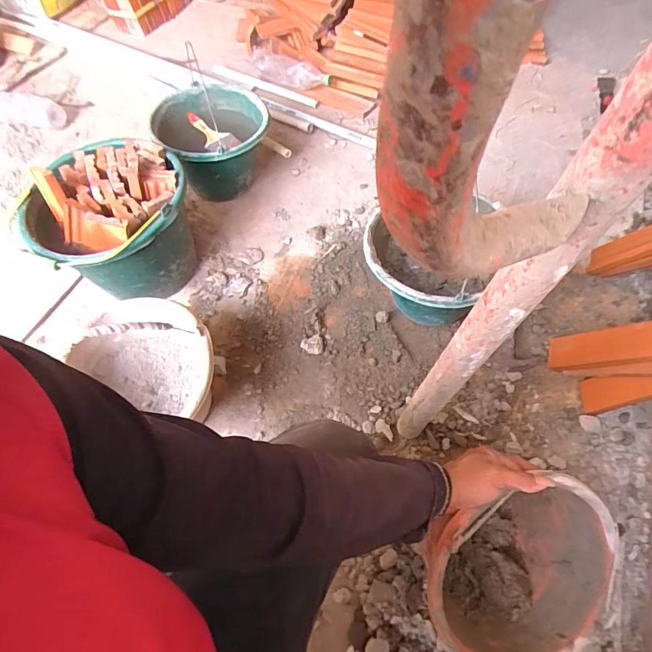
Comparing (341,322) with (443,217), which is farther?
(341,322)

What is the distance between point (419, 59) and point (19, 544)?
0.227m

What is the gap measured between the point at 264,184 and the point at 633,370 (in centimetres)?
90.1

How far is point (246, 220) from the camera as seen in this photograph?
1041 millimetres

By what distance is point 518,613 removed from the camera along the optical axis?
0.552 metres

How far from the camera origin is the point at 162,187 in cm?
76.7

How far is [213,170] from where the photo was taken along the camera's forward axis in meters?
0.925

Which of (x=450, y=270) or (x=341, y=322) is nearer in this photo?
(x=450, y=270)

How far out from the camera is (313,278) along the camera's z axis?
0.937 metres

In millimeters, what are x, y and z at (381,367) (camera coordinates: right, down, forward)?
(110, 82, 826)

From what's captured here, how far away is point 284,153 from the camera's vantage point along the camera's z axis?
42.95 inches

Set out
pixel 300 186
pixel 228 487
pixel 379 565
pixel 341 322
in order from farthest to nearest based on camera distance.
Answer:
pixel 300 186 > pixel 341 322 > pixel 379 565 > pixel 228 487

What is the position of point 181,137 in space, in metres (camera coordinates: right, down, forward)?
(-0.324, -0.422, 0.942)

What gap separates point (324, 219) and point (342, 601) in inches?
30.69

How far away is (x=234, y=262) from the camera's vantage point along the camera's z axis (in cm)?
96.4

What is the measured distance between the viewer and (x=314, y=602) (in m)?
0.427

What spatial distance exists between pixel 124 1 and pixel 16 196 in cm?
79.1

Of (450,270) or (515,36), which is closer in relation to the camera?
(515,36)

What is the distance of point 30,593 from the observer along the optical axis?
0.171m

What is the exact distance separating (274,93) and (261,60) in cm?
9.9

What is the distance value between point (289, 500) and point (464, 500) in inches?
8.37

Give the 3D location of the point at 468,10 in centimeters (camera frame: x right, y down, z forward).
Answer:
(2.2, -4.8, 6.4)

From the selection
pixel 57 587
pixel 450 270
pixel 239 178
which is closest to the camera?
pixel 450 270
